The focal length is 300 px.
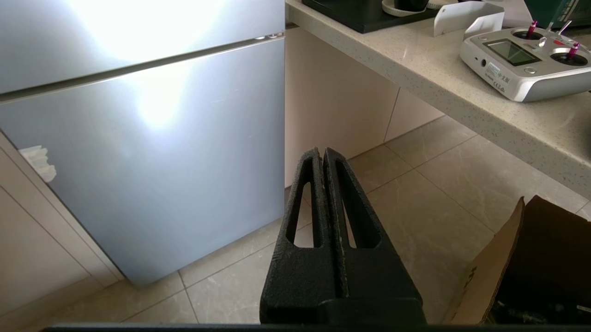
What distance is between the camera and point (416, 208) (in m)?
1.364

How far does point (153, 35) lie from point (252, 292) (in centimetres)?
87.7

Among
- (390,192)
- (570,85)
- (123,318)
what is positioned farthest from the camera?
(390,192)

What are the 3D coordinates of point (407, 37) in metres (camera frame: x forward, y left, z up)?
(0.630, -0.231, 0.271)

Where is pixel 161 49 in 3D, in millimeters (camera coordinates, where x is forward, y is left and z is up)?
(615, 277, 241)

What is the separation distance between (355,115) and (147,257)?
943 mm

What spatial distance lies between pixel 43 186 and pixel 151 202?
0.247m

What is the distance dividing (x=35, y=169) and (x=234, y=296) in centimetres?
72.0

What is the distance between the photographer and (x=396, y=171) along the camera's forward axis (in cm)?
152.1

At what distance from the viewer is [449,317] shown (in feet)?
3.192

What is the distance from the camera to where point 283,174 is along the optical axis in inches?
43.31

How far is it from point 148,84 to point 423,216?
1.186m

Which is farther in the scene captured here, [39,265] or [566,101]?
[39,265]

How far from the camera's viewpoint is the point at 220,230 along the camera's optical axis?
109.7 centimetres

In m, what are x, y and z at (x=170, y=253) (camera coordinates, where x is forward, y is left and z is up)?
(1.021, 0.432, -0.298)

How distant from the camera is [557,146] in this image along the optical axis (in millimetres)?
384

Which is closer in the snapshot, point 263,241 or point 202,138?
point 202,138

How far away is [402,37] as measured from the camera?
62.9cm

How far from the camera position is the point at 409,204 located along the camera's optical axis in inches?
54.19

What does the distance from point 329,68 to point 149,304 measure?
103.4 cm

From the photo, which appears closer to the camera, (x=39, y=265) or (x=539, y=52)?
(x=539, y=52)

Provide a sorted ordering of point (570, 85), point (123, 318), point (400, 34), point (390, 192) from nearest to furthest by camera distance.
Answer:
point (570, 85)
point (400, 34)
point (123, 318)
point (390, 192)

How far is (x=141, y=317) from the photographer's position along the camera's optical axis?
1.003 metres
